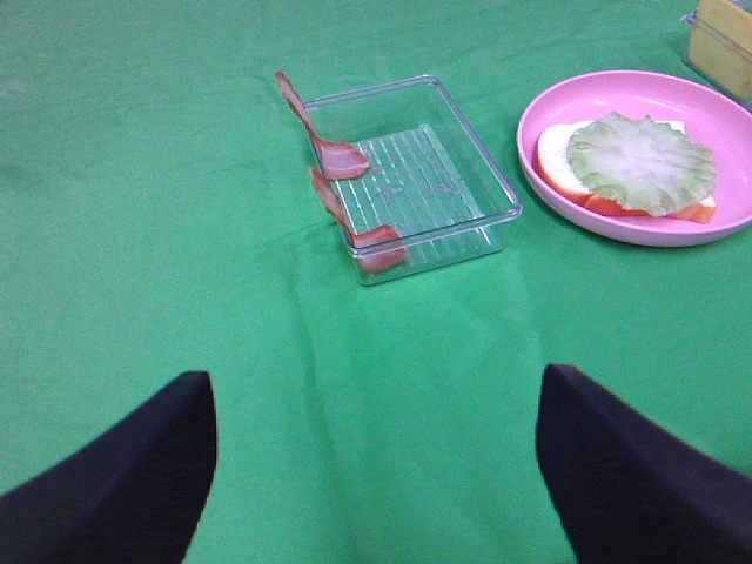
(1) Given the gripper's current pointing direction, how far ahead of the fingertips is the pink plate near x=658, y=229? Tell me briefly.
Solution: 12.1 inches in the pointing direction.
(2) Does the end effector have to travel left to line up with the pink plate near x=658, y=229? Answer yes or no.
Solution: no
